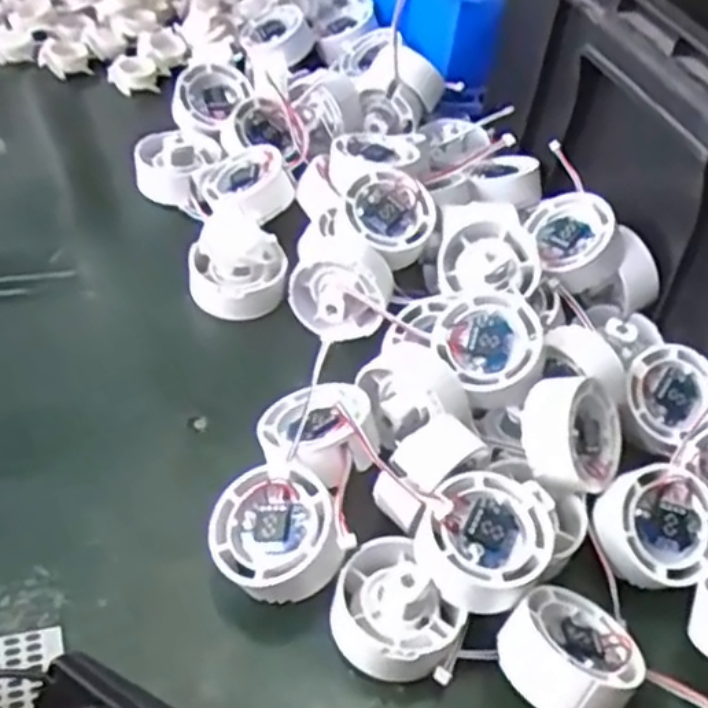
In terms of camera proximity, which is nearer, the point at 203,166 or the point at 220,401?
the point at 220,401

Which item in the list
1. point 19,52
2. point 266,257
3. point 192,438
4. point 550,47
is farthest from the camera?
point 19,52

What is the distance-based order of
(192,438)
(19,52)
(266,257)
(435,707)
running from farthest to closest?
1. (19,52)
2. (266,257)
3. (192,438)
4. (435,707)

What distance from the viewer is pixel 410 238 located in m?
0.491

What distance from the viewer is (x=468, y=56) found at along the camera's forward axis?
621 mm

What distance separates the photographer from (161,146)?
0.575 metres

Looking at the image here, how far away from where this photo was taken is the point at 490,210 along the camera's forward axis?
0.521 meters

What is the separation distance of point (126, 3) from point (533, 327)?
1.545ft

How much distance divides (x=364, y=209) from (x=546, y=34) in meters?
0.179

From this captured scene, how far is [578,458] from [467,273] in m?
0.124

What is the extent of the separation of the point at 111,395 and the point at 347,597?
0.558 feet

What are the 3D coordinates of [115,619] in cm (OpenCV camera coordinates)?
(-9.8, 11.0, 36.8)

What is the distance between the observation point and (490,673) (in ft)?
1.200

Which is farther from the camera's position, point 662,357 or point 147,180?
point 147,180

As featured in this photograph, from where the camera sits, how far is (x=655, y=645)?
38.8 centimetres

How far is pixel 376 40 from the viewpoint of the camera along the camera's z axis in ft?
2.183

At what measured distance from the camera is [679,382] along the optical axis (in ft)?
1.497

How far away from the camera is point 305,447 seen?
39.5cm

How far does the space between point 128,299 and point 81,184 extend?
0.429ft

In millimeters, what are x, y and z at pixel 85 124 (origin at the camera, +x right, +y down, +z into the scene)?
(-195, -167, 644)

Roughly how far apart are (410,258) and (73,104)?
0.320m

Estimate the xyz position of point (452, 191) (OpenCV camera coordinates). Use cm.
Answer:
(6.0, -10.0, 54.1)

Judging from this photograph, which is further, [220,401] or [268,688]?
[220,401]
